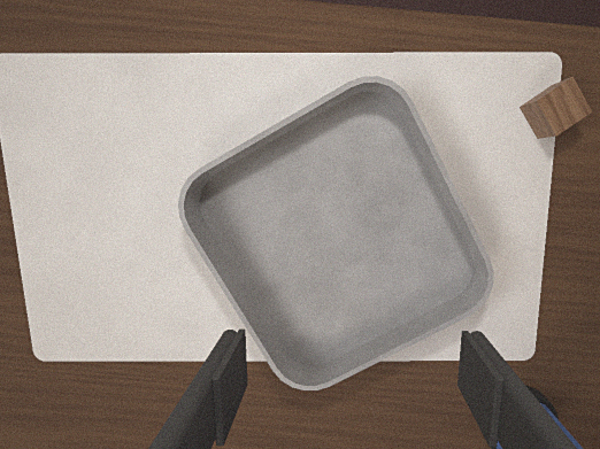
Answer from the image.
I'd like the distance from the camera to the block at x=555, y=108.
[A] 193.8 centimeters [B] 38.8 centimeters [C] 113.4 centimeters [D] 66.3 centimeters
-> [B] 38.8 centimeters
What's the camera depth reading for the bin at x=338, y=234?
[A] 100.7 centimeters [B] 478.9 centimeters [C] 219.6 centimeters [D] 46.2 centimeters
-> [D] 46.2 centimeters
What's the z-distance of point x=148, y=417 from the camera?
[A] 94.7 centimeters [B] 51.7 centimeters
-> [B] 51.7 centimeters
